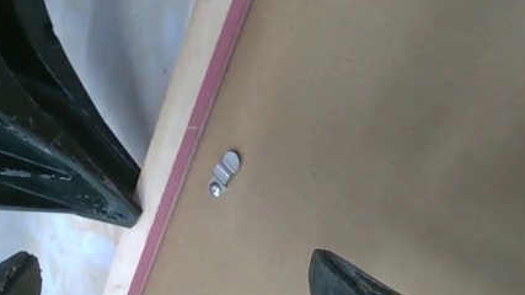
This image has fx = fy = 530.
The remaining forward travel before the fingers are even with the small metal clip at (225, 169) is 57 mm.
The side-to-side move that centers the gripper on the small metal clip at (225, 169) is 18 mm right.
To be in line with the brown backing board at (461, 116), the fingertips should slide 79 mm right.
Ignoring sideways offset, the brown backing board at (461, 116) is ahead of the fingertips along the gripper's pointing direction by 28 mm.
